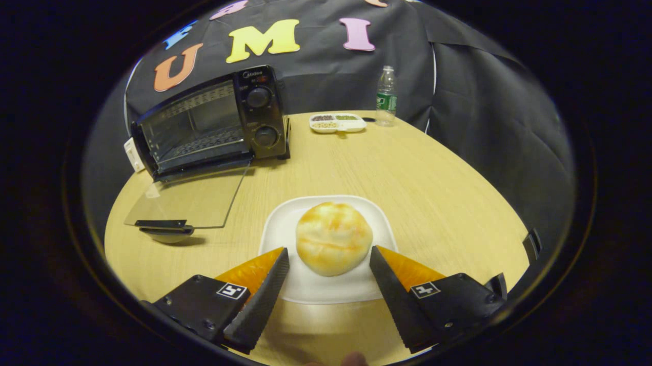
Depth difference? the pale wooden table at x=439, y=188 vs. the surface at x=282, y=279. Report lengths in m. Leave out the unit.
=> 0.112
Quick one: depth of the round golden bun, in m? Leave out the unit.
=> 0.130
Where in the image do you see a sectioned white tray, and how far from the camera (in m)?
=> x=338, y=122, 0.416 meters
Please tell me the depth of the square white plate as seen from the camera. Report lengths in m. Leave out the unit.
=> 0.178
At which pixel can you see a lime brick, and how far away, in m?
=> lime brick not found
